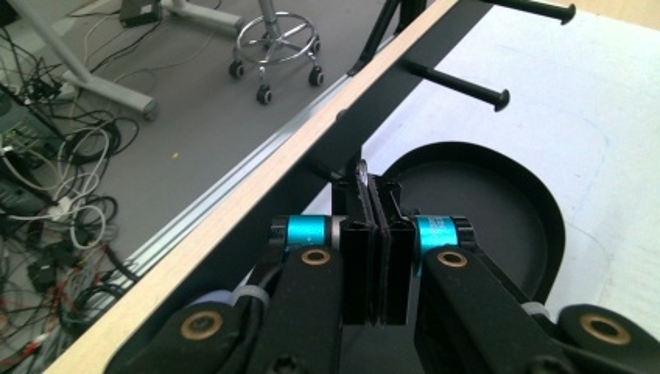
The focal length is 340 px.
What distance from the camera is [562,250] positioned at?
10.11 inches

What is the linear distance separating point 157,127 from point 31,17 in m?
0.513

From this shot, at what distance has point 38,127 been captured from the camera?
1200 mm

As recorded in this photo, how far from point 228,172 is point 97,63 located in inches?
38.52

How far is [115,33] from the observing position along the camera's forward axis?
5.496 ft

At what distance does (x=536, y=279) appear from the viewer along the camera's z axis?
27.1 cm

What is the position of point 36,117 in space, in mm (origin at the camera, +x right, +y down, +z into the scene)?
(-1042, -245, 1188)

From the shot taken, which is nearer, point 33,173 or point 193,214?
point 193,214

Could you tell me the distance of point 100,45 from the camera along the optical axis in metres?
1.627

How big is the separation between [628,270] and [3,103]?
153.8 cm

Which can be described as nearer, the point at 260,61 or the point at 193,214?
the point at 193,214

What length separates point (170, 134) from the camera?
1.285 m

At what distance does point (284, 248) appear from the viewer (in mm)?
84

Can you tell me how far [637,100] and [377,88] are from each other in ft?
1.275

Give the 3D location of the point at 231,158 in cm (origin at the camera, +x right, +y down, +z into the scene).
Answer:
(-35.4, -10.2, 120.6)

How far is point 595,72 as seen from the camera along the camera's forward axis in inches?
15.29

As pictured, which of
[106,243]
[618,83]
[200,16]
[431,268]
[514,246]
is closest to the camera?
[431,268]

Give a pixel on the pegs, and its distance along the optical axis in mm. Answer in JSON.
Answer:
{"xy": [458, 84], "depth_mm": 139}
